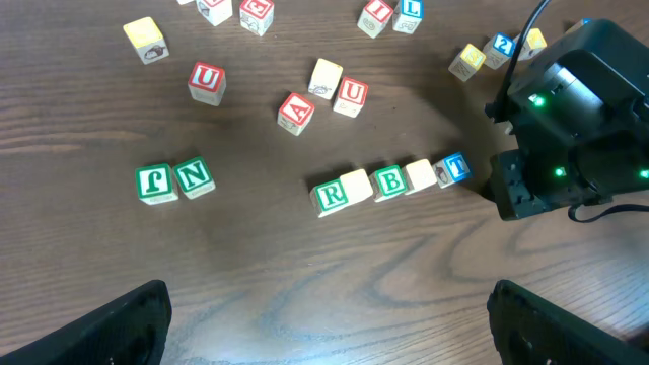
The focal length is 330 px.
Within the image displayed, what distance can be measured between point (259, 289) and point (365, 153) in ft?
0.634

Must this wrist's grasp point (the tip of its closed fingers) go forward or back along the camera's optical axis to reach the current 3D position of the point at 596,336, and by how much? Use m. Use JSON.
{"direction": "back", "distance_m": 0.032}

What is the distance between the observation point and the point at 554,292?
1.316 feet

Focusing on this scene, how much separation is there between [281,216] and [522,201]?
240 mm

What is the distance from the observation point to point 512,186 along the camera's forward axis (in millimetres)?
313

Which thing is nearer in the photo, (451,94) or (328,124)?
(328,124)

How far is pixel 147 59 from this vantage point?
362 mm

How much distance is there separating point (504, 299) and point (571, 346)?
22mm

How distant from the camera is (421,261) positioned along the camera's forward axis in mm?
376

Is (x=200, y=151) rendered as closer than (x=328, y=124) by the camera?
Yes

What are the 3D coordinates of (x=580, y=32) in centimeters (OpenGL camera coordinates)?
(16.7, 9.8, -21.4)

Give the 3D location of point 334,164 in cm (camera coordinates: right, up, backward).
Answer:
(0.8, 2.1, -38.3)

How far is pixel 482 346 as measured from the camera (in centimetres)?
36.5

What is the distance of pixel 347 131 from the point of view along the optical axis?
39.7 cm

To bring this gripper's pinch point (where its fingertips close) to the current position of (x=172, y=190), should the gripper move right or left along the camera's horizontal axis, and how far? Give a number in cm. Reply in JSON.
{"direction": "left", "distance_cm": 14.5}

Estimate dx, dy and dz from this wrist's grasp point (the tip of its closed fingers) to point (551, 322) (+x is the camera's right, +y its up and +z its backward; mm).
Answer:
(48, 4, 26)

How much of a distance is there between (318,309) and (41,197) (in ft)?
0.954

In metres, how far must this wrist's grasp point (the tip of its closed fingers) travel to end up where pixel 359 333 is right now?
0.277

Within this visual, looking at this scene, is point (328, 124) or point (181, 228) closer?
point (181, 228)

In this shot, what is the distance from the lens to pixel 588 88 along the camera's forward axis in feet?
0.693

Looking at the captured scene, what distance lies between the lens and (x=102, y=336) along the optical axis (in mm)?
70

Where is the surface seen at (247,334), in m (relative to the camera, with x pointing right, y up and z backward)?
(-0.077, -0.147, -0.319)

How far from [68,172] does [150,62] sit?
145 mm

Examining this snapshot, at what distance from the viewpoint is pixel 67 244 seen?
0.306 m

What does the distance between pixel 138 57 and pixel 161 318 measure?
0.366 metres
